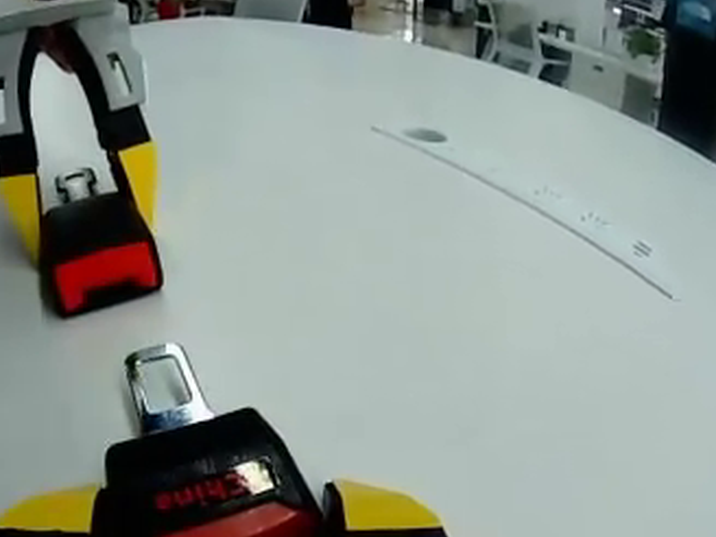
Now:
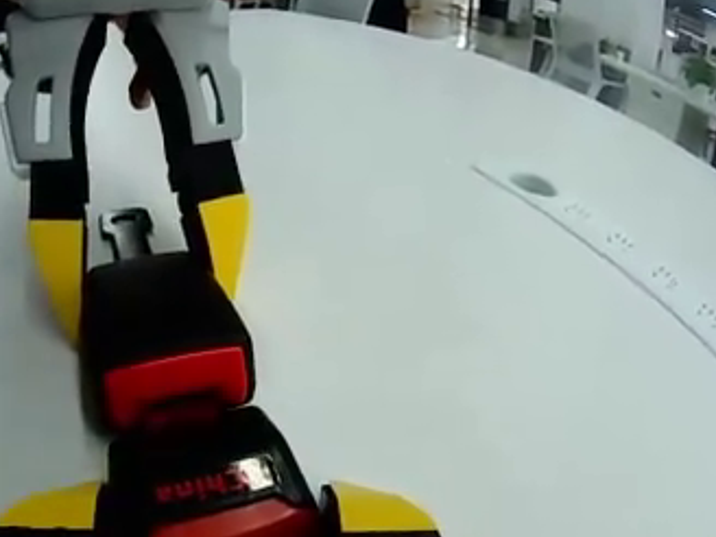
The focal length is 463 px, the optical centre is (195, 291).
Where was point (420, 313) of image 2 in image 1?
[308, 224]
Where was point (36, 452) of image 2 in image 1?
[11, 331]
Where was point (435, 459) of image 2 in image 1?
[314, 311]
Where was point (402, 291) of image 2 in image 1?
[295, 212]
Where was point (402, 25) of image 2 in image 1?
[346, 22]
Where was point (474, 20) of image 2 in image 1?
[420, 13]
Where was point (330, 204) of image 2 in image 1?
[242, 162]
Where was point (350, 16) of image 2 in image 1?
[286, 16]
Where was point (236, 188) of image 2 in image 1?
[145, 138]
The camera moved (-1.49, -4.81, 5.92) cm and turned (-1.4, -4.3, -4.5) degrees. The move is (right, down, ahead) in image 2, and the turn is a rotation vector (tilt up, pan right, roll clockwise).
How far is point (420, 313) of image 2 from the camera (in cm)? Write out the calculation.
In image 1: (308, 224)
Lens distortion: too large to triangulate
Depth by eye ≈ 19.1 cm
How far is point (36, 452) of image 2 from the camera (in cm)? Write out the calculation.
In image 1: (11, 331)
Lens distortion: too large to triangulate
Depth by eye ≈ 14.6 cm
